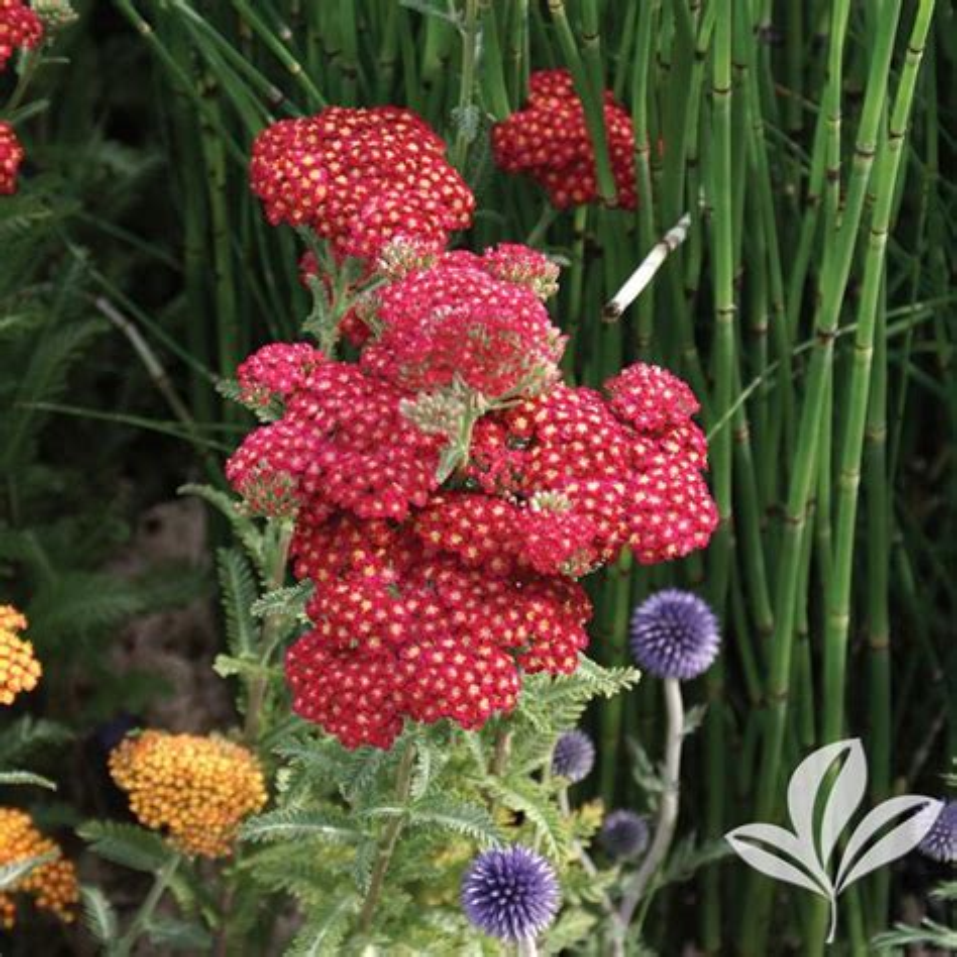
real distance the red flower head at 416,634 to the green stem at 388,840: 16.1 centimeters
camera-to-round flower globe at 511,893 distance: 123.1 centimeters
the red flower head at 416,634 depth estimate: 110.1 centimeters
sensor-to-thistle stem at 663,806 distance: 134.4 centimeters
point-to-point distance the round flower globe at 511,893–the thistle stem at 663,806: 13.5 centimeters
